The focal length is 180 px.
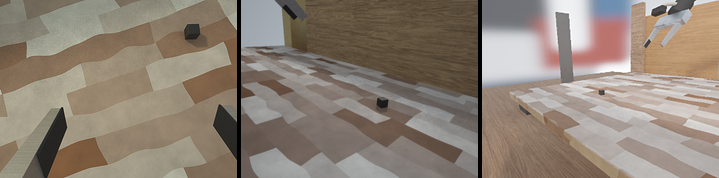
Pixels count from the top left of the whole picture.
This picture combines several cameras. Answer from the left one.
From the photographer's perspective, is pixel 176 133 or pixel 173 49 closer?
pixel 176 133

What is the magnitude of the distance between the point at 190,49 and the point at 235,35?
3.53 inches

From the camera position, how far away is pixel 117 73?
33.7 cm

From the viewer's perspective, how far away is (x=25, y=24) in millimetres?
371

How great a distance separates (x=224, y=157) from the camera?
0.29 meters

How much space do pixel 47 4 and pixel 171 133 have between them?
358 millimetres

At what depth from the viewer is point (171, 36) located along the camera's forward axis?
352 mm

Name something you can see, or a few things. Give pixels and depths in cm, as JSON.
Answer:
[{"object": "block", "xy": [192, 31], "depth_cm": 32.9}]

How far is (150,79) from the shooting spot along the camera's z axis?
332 mm

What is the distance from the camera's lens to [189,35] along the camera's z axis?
335mm

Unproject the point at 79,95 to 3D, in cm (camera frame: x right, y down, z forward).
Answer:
(-7.2, 1.1, 33.0)

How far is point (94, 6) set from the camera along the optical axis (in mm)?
376

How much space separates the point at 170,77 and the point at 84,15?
21.4cm

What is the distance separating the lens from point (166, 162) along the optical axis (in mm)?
296

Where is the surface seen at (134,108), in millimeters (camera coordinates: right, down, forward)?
(29, 35, 320)

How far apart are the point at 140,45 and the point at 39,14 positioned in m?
0.22

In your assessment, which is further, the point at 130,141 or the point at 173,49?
the point at 173,49
